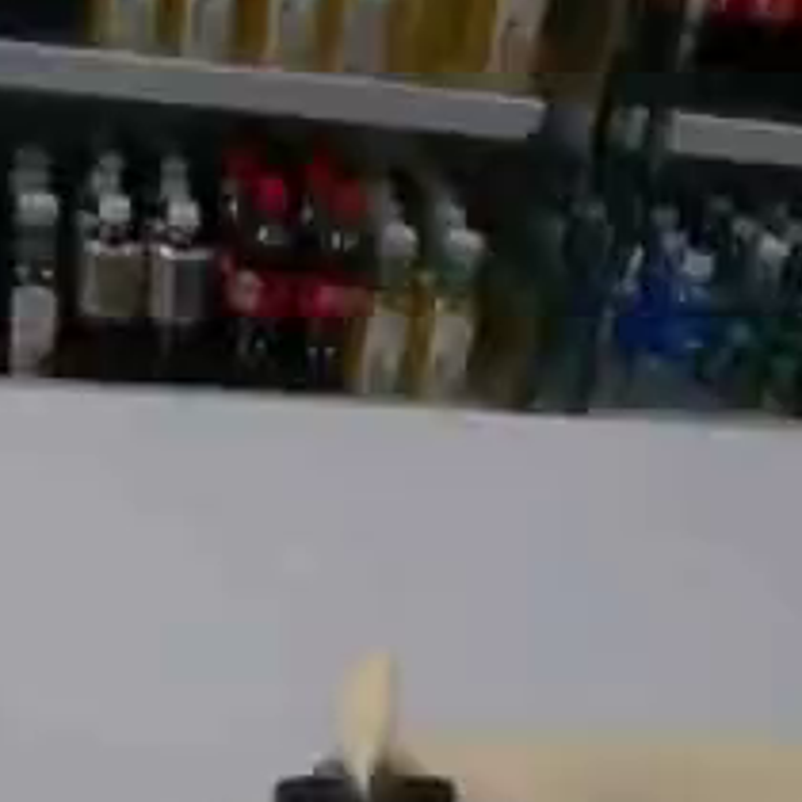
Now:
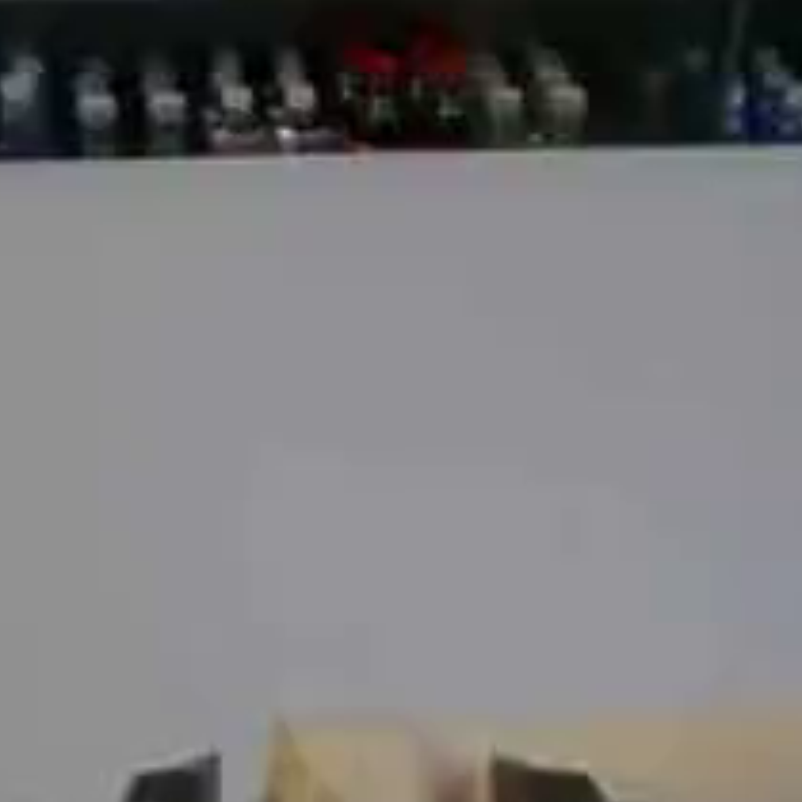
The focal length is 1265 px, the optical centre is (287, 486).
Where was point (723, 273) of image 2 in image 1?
[669, 626]
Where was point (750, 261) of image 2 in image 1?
[698, 608]
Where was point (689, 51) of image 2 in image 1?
[588, 203]
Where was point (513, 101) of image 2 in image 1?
[407, 240]
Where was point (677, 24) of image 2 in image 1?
[580, 175]
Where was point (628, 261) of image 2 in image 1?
[557, 599]
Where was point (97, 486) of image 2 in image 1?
out of view
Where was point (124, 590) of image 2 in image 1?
out of view
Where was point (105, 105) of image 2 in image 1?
out of view
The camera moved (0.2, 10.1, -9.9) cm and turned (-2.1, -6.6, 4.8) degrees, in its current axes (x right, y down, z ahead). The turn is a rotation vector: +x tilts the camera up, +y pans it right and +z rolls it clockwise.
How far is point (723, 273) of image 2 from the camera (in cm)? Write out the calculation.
Same point in image 1: (669, 626)
Lens distortion: small
Without the rotation = (669, 626) rotated by (2.1, 6.6, -4.8) degrees = (842, 544)
Disparity in y = 544 - 273 = 271 px
Pixels from centre = 544 - 486 = 58 px
Depth = (focal length * move down - pixels from centre * move ahead) / disparity = (1265 * 10.1 - 58 * (-9.9)) / 271 = (12776.5 - (-574.2)) / 271 = 13350.7 / 271 = 49.3 cm
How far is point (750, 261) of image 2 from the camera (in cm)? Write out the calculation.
Same point in image 1: (698, 608)
Lens distortion: small
Without the rotation = (698, 608) rotated by (2.1, 6.6, -4.8) degrees = (872, 523)
Disparity in y = 523 - 261 = 262 px
Pixels from centre = 523 - 486 = 37 px
Depth = (focal length * move down - pixels from centre * move ahead) / disparity = (1265 * 10.1 - 37 * (-9.9)) / 262 = (12776.5 - (-366.3)) / 262 = 13142.8 / 262 = 50.2 cm
